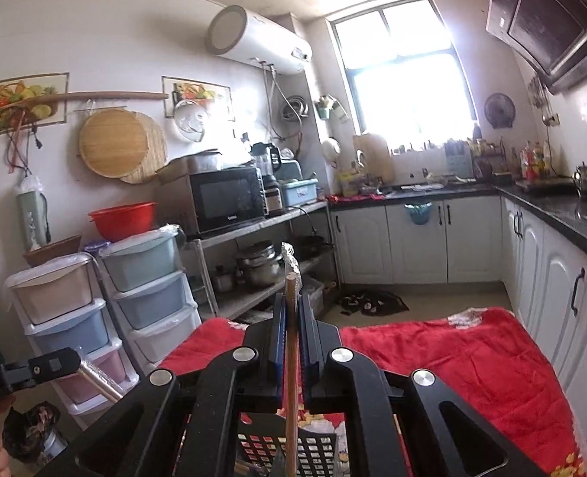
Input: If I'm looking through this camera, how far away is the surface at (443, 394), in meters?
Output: 0.058 meters.
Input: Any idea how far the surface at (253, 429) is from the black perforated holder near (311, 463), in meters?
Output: 0.079 meters.
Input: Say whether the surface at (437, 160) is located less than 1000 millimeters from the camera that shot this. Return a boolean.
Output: False
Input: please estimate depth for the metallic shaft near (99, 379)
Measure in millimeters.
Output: 138 millimeters.
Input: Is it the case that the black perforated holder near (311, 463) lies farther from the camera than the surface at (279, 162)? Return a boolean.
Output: False
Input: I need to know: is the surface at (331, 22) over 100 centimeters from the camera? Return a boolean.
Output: True
